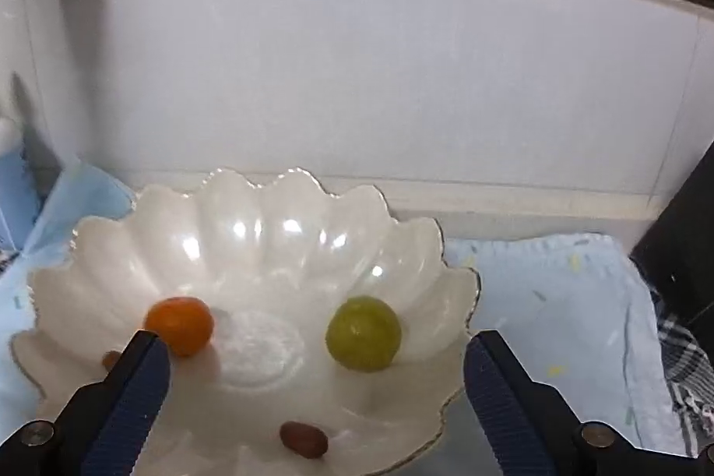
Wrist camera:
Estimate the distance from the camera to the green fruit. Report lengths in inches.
11.1
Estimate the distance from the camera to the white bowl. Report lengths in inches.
15.2
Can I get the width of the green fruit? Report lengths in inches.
1.8
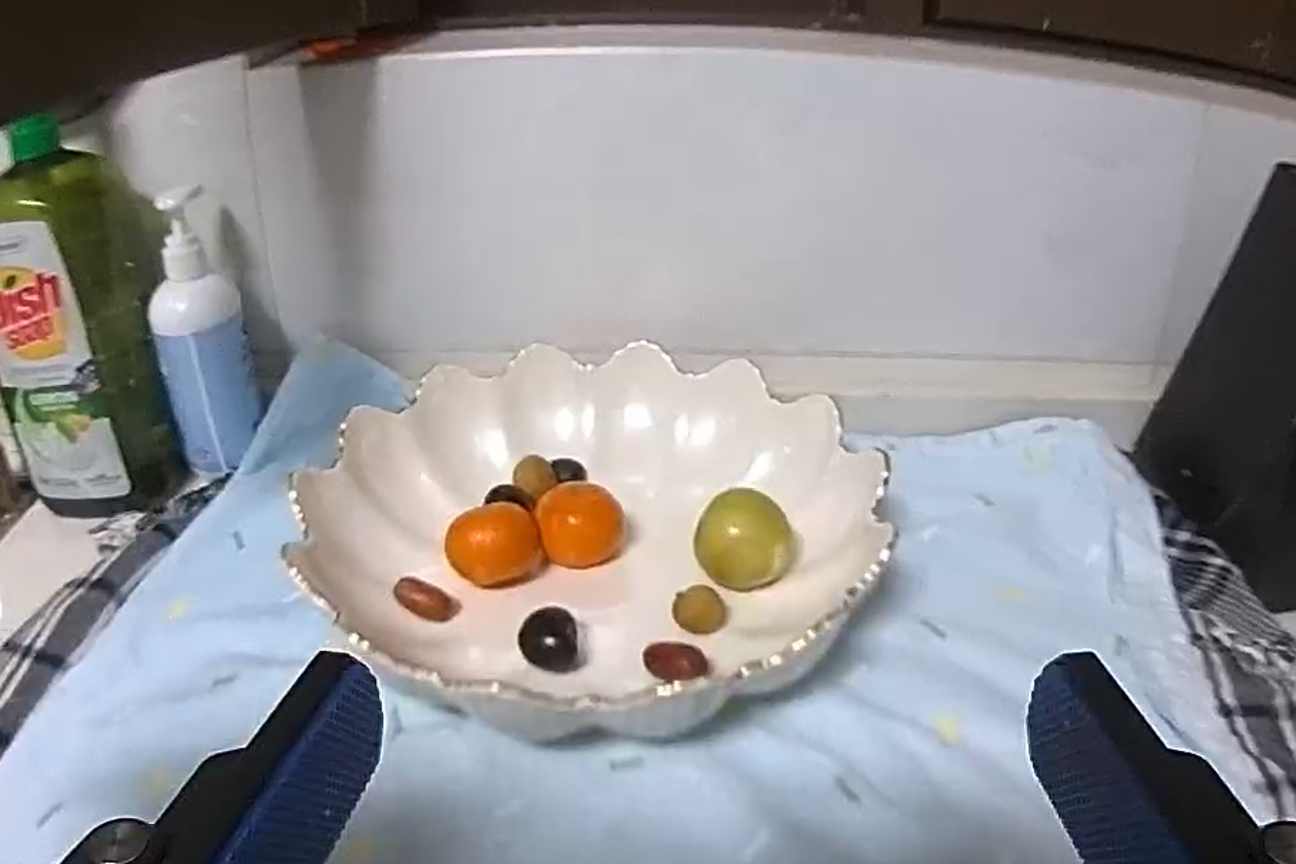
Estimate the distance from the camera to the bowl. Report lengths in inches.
20.2
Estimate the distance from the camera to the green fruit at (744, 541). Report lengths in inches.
16.2
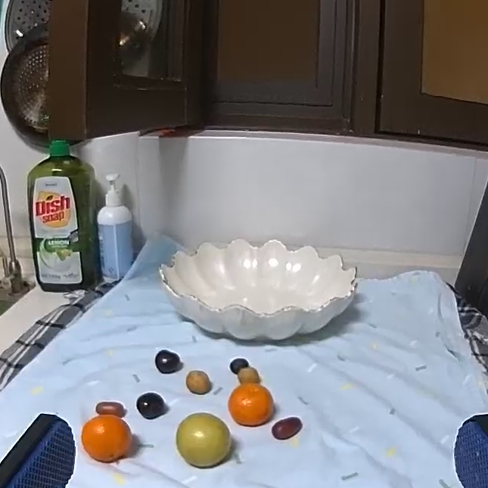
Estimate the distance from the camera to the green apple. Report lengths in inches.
15.1
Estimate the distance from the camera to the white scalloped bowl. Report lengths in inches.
30.1
